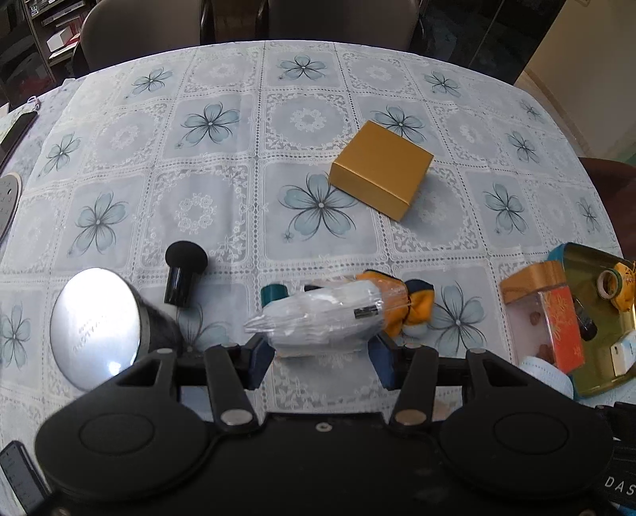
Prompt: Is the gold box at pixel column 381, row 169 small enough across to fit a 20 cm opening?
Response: yes

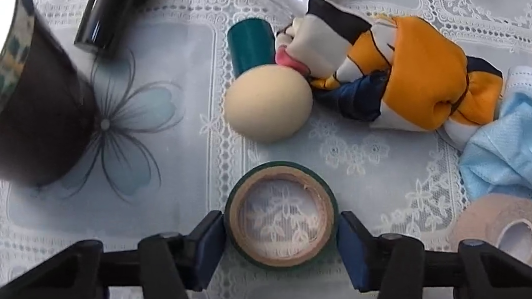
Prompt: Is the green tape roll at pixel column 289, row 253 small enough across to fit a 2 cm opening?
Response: no

